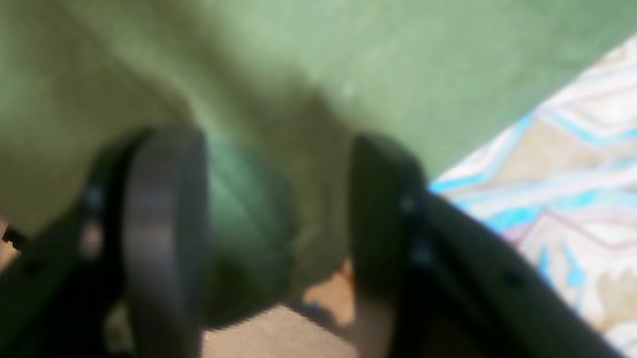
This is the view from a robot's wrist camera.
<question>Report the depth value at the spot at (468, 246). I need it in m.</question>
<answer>0.086</answer>
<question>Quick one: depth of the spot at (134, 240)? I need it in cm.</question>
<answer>8.3</answer>
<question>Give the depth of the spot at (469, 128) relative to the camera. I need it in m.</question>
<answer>0.134</answer>
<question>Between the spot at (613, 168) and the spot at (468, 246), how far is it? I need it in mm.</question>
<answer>77</answer>
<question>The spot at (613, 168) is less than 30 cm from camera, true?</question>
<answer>yep</answer>
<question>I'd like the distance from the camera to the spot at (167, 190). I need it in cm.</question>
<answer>8.7</answer>
